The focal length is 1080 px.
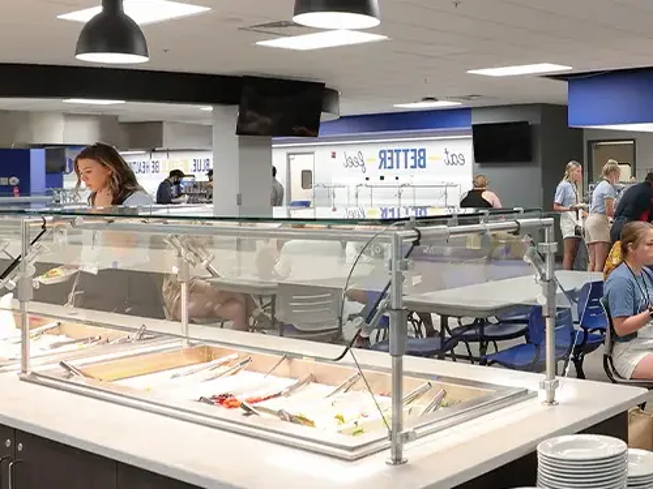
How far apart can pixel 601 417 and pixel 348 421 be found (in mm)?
603

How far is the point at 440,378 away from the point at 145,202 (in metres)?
2.07

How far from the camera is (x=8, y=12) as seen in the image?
6996 millimetres

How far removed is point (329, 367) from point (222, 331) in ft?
1.59

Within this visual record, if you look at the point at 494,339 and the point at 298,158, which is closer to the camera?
the point at 494,339

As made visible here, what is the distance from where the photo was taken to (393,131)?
16.5 metres

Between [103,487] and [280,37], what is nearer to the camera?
[103,487]

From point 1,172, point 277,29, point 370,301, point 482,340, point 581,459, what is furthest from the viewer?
point 1,172

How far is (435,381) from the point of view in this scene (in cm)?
270

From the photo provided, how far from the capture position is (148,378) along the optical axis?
3.11m

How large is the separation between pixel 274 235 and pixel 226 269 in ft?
1.46

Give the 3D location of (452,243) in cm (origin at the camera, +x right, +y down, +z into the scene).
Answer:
(29, 0, 252)

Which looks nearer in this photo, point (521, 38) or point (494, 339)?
point (494, 339)

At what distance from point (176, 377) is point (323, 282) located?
2.20 ft

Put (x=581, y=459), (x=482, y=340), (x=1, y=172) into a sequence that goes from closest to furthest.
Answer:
1. (x=581, y=459)
2. (x=482, y=340)
3. (x=1, y=172)

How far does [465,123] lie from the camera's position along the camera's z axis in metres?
15.5

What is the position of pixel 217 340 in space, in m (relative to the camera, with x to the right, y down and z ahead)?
(-0.30, 0.28, 3.23)

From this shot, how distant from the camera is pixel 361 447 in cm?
228

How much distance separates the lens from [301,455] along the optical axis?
2324 millimetres

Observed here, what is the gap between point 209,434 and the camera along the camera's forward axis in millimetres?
2539

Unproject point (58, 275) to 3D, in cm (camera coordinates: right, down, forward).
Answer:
(-77, 9, 344)

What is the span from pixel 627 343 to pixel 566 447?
8.29ft

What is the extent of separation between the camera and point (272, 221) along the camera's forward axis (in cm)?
267
